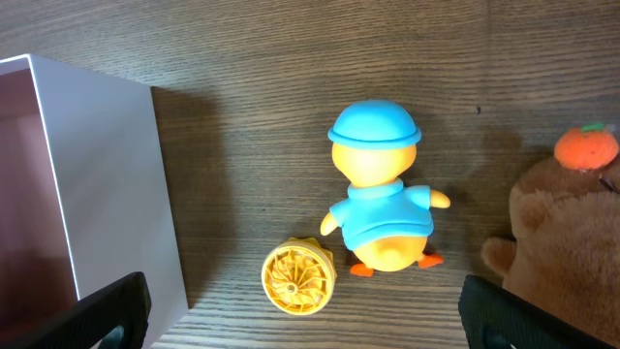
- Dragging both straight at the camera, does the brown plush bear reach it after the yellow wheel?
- no
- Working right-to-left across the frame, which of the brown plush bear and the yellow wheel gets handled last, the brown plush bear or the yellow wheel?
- the yellow wheel
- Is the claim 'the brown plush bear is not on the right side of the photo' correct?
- no
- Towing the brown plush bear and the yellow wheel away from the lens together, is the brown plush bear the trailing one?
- yes
